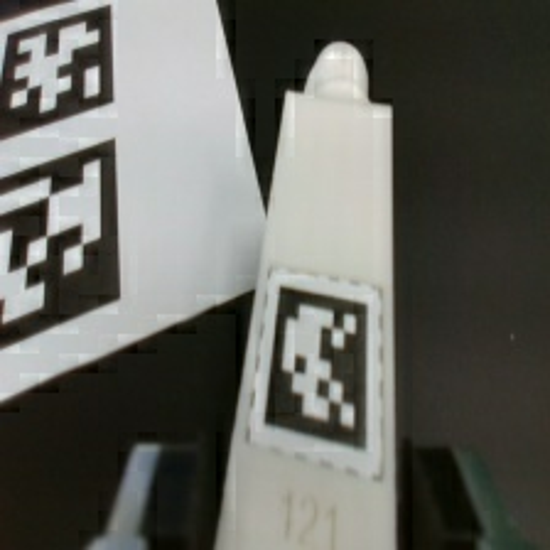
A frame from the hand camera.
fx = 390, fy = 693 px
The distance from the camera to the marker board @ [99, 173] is 5.7 inches.
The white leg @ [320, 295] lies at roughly 3.4 inches from the camera.
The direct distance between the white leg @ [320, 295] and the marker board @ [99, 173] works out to 3.9 inches.
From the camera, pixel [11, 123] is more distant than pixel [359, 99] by 1.5 inches.
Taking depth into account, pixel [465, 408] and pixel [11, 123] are 7.0 inches apart.
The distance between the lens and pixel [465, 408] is 4.2 inches.
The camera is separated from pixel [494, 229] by 5.2 inches.
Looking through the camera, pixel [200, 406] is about 4.3 inches away.
